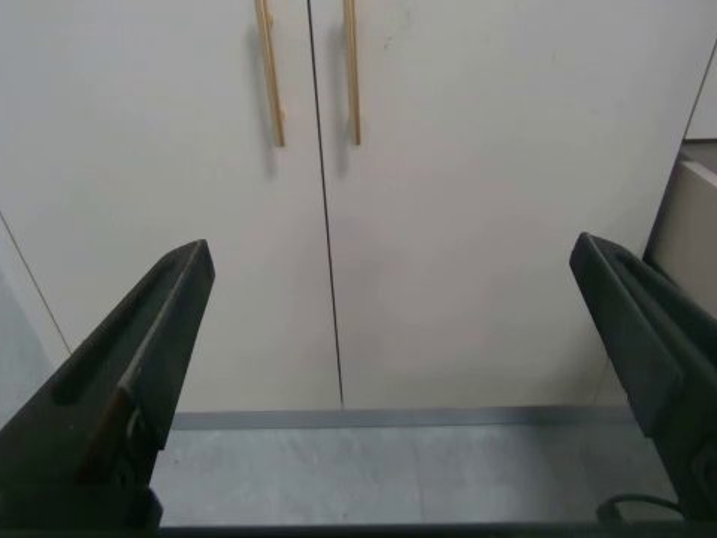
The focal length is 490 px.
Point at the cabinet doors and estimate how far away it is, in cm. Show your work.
Location: (480, 180)
Opposite edges: (329, 203), (659, 203)
Size in the image = 659 - 329 = 330 px
Actual size ≈ 39.6 cm
Distance from the camera = focal length · actual size / size in the image = 490 · 39.6 / 330 = 58.8 cm
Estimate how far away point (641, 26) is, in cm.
46.0
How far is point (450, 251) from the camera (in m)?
0.61
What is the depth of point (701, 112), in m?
0.51
